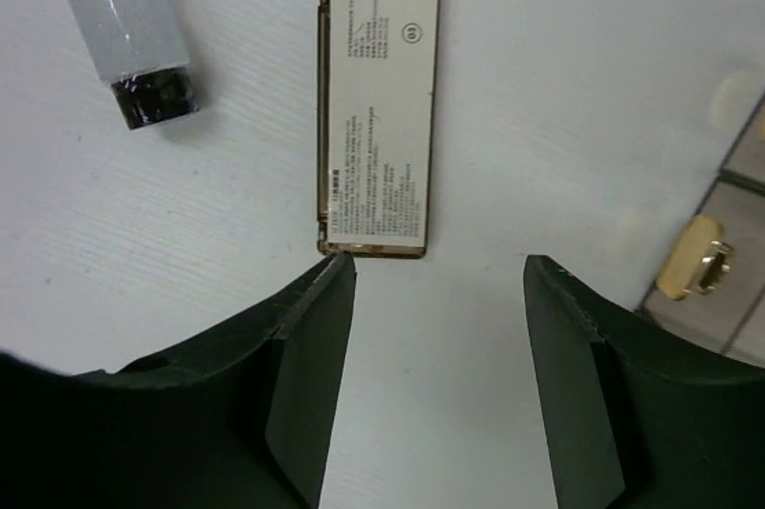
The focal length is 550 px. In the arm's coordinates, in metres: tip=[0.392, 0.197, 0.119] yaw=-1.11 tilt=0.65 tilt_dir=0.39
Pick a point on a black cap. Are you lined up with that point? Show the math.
Black cap: pixel (152, 98)
Where the gripper would land, going straight down: (428, 185)
Gap right in the image ≈ -0.111 m
Gap up in the image ≈ 0.043 m
Image right, in the arm's axes = (cos(yaw), sin(yaw)) = (cos(-1.11), sin(-1.11)) = (0.445, -0.896)
Image up, in the arm's axes = (-sin(yaw), cos(yaw)) = (0.896, 0.445)
Move = gap right * image right + gap up * image up = -0.111 * (0.445, -0.896) + 0.043 * (0.896, 0.445) = (-0.011, 0.119) m
Target = tip + move = (0.392, 0.197) + (-0.011, 0.119) = (0.381, 0.316) m
Distance to move = sqrt((-0.011)^2 + 0.119^2) = 0.120 m
Lined up (within 0.02 m)? 0.120 >= 0.02, so no
